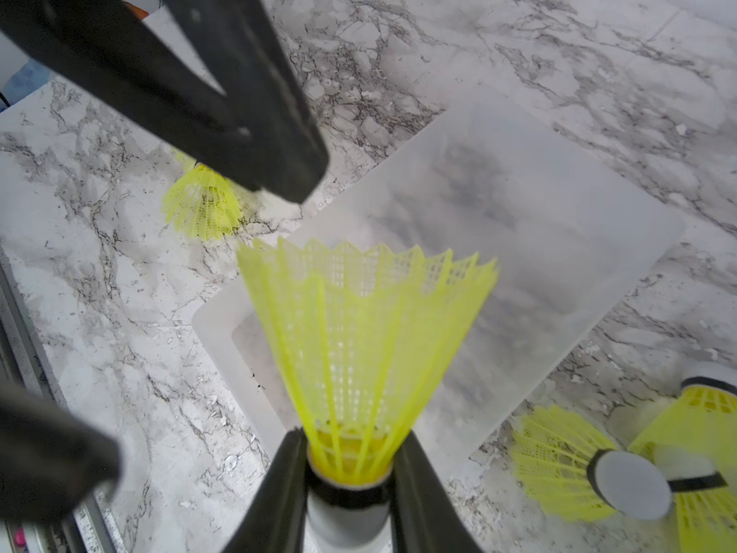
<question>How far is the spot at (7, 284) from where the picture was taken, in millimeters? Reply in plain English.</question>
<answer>Relative to the camera, the spot at (7, 284) sits at a depth of 272 millimeters.</answer>
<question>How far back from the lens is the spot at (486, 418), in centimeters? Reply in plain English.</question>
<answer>The camera sees the spot at (486, 418) at a depth of 22.8 centimeters.</answer>
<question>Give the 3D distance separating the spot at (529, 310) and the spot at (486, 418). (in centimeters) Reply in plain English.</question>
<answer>The distance of the spot at (529, 310) from the spot at (486, 418) is about 8.4 centimeters.</answer>
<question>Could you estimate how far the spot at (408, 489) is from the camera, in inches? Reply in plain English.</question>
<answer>The spot at (408, 489) sits 2.9 inches from the camera.</answer>
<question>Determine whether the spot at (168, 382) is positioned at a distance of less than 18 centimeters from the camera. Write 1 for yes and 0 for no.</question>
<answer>0</answer>
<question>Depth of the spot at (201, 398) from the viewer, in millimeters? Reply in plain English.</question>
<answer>The spot at (201, 398) appears at a camera distance of 235 millimeters.</answer>
